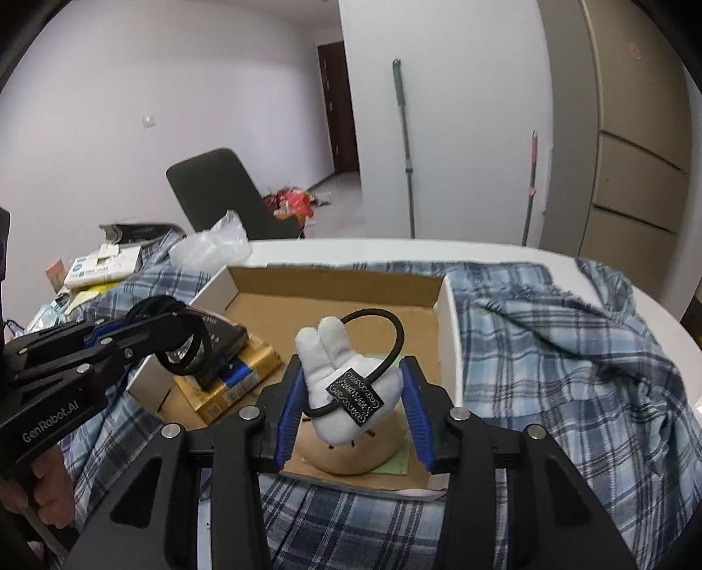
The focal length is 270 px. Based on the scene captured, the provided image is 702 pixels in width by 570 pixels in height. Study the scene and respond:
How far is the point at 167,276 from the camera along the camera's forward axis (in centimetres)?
28.8

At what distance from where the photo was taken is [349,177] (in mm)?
3716

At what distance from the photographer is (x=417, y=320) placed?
24.9 cm

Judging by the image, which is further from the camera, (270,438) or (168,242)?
(168,242)

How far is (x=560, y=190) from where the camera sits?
81.7 cm

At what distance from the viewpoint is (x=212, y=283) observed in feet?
0.866

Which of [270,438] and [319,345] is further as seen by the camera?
[319,345]

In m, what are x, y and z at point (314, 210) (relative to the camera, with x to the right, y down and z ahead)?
(-0.375, -0.880, 2.767)

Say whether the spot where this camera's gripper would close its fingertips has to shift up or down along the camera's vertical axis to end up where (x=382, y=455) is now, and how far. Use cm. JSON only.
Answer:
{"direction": "down", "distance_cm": 6.2}

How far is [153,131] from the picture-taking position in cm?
117.2

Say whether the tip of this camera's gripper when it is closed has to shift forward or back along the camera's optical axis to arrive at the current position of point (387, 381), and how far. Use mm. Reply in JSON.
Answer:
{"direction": "back", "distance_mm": 22}

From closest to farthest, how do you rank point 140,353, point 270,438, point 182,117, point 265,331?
point 270,438 < point 140,353 < point 265,331 < point 182,117

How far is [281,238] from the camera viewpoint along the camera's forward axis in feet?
3.614

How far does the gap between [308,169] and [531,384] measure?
3.551 m

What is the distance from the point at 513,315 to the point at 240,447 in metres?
0.253

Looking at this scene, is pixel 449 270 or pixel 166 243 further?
pixel 166 243

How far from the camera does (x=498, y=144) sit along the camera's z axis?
0.947m

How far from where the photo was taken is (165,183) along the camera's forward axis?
4.584 feet

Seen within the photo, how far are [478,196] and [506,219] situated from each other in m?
0.189

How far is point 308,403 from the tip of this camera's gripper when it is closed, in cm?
3.1

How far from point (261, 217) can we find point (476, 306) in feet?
2.947

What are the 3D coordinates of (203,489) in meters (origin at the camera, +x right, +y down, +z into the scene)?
(-0.100, 0.134, 0.127)

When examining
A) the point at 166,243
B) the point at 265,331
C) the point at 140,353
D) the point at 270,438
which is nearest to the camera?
the point at 270,438

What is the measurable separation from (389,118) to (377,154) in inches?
7.73

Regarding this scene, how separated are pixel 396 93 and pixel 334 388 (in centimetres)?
129.1

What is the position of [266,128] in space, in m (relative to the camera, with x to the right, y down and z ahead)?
(-0.844, -1.682, 2.293)

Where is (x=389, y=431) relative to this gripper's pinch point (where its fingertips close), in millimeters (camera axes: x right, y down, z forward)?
(23, 48, 18)
